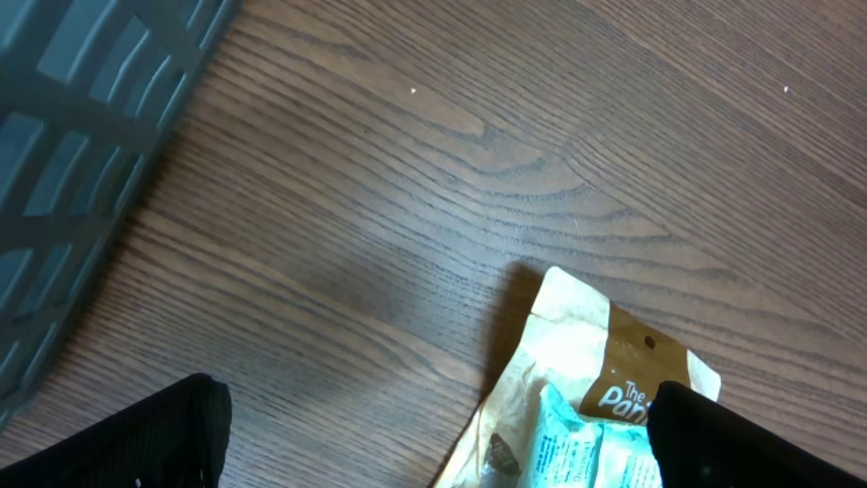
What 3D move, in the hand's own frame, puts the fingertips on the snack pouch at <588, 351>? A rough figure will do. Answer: It's 0.08m right, 0.07m down and 0.10m forward in the gripper's frame.
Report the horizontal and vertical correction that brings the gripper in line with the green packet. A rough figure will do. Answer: 0.07m right and 0.10m down, roughly.
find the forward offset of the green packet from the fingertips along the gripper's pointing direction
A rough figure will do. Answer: Roughly 0.07m ahead of the tips.
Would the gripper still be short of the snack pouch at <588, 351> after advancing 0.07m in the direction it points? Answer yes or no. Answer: yes
